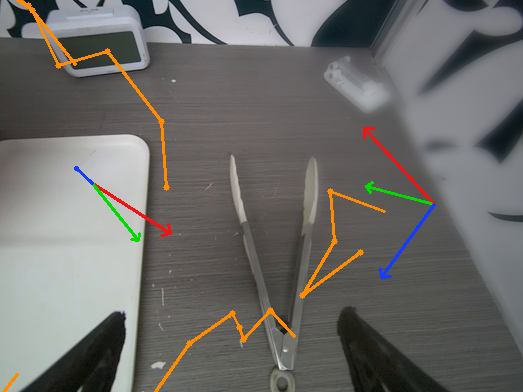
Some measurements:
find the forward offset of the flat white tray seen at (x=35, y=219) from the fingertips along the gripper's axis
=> 16.6 cm
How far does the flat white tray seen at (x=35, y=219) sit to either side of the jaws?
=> Left 23.5 cm
